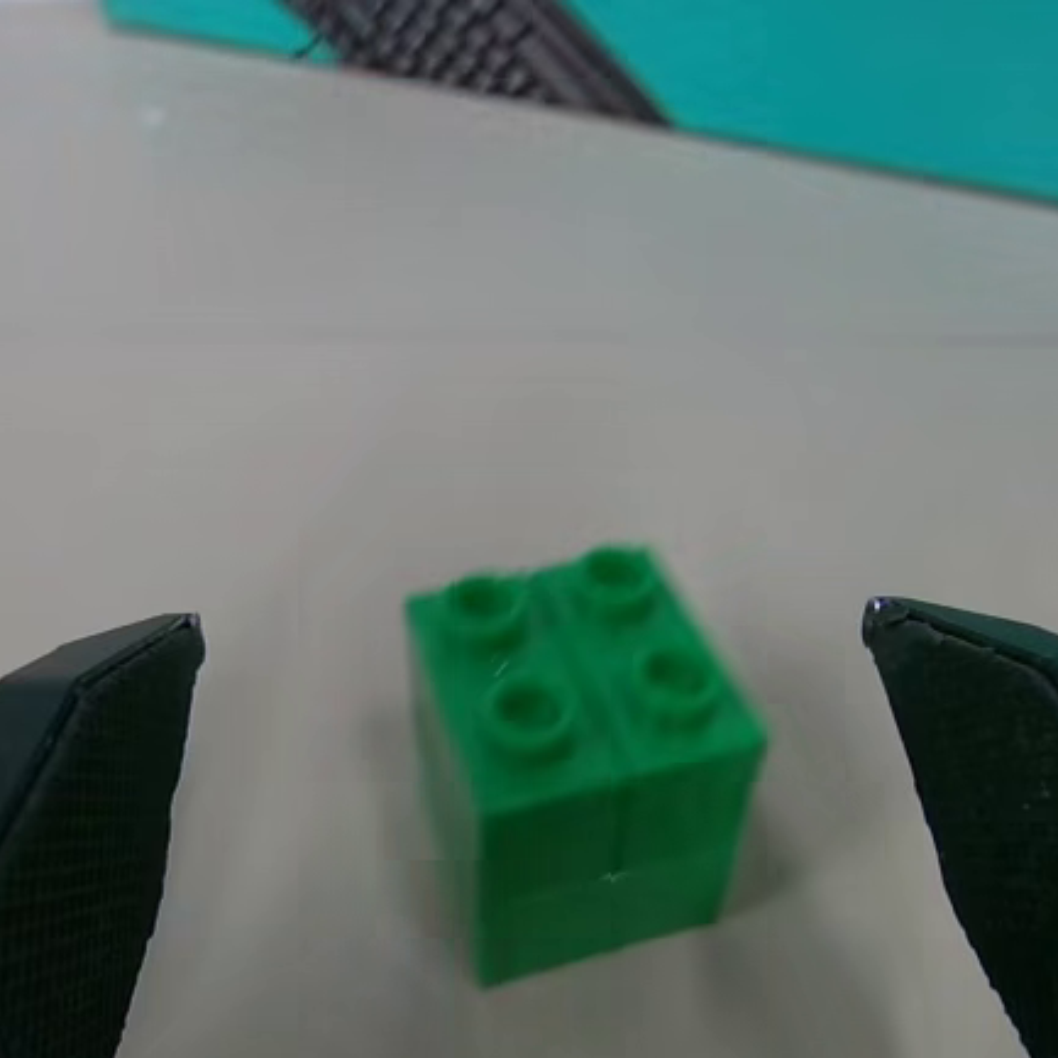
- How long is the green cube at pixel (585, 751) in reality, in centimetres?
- Roughly 4.8 cm
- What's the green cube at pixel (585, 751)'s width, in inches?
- Roughly 1.3 in
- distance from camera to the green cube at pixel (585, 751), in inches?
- Roughly 4.0 in
